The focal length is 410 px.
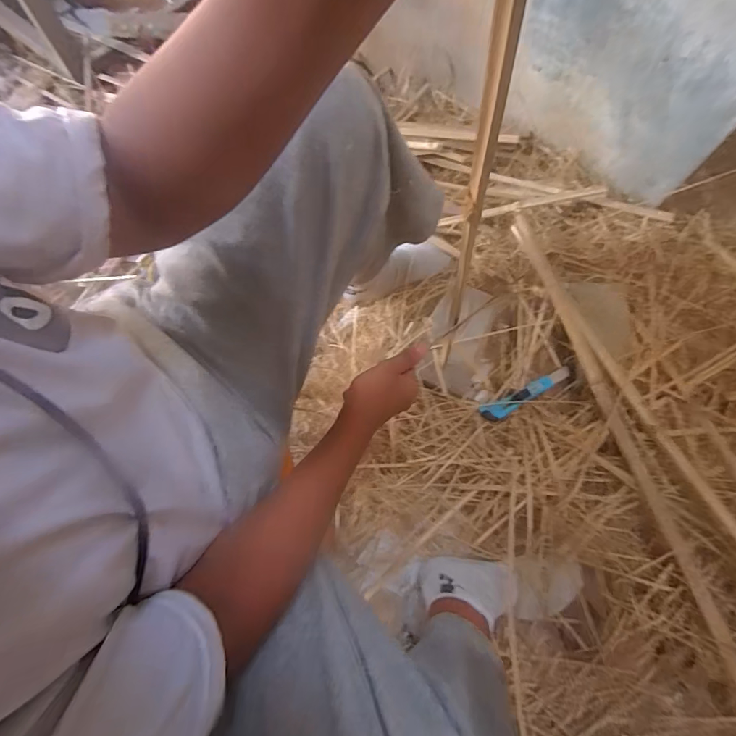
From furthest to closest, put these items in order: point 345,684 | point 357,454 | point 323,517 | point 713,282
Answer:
1. point 713,282
2. point 357,454
3. point 323,517
4. point 345,684

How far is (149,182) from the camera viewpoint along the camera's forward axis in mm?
253

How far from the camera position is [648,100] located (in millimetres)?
699

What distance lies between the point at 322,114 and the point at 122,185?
190 mm

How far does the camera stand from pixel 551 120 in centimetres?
83.3

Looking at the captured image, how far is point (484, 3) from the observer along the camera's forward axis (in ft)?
2.432

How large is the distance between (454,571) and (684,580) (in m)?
0.342

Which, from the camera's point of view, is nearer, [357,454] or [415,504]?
[357,454]

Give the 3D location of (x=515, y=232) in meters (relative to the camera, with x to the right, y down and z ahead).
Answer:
(0.293, -0.270, 0.814)

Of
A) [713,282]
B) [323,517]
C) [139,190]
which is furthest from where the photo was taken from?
[713,282]

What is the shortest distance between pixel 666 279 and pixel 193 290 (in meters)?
0.820

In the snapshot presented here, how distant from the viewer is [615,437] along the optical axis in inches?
26.62

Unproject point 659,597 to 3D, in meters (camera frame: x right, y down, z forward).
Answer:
(0.445, 0.350, 0.625)

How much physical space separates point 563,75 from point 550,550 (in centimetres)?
83.4

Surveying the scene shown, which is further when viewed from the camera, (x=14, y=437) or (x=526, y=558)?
(x=526, y=558)

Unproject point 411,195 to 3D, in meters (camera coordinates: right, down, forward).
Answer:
(0.060, -0.235, 0.559)

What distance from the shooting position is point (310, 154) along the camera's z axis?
369 mm

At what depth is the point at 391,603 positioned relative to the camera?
665 mm

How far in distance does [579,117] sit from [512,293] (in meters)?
0.365

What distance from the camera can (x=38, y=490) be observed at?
7.48 inches

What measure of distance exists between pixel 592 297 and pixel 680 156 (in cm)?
28.3

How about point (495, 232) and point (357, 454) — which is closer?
point (357, 454)

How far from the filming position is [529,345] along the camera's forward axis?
0.763 metres
